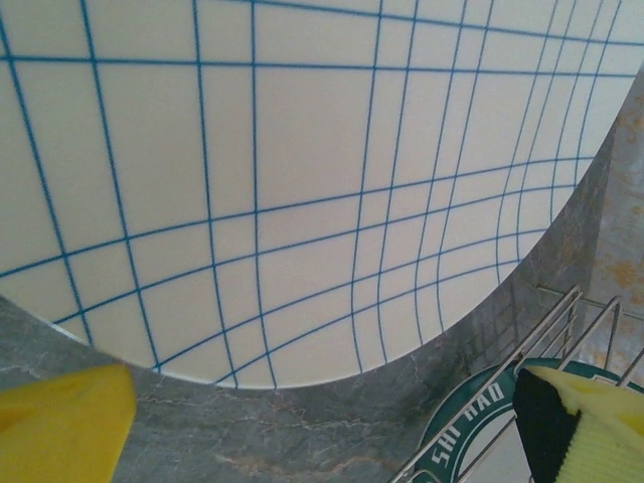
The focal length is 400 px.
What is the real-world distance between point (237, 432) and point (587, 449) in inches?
5.69

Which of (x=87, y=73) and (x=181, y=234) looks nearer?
(x=87, y=73)

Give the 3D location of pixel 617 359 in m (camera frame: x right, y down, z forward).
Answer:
(0.307, 0.120, 0.400)

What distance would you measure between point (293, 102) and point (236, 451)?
0.516 feet

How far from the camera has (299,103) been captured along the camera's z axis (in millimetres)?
104

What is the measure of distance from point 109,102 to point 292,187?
5.0 cm

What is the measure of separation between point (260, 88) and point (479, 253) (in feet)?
0.391

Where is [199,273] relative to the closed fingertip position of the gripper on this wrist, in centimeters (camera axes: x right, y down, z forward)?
(-3.2, -2.7, 1.2)

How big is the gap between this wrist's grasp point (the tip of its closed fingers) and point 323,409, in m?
0.124

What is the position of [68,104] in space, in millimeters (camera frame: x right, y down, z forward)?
(-49, -27, 77)

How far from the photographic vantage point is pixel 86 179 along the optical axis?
0.083 metres

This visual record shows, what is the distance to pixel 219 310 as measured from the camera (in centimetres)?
11.2

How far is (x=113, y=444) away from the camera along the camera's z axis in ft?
0.290

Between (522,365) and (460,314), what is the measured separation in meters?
0.125

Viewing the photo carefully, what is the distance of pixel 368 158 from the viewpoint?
123 millimetres

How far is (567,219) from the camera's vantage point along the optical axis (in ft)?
0.917

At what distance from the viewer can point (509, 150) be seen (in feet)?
0.518

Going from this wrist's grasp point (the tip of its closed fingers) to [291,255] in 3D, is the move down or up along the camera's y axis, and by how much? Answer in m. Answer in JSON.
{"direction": "up", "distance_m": 0.031}

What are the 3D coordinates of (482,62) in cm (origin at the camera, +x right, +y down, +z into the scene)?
(5.6, -6.0, 13.2)

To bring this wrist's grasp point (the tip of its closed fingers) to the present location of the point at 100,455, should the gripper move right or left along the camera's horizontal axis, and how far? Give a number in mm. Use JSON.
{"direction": "left", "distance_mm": 47}

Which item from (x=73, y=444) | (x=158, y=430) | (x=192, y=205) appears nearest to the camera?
(x=73, y=444)

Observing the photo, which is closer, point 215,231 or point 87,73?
point 87,73

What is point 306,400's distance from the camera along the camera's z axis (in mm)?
195

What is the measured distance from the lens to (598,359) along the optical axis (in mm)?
423

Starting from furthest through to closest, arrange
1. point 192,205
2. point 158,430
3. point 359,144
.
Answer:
point 158,430, point 359,144, point 192,205

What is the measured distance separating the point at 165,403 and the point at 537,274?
26.2cm
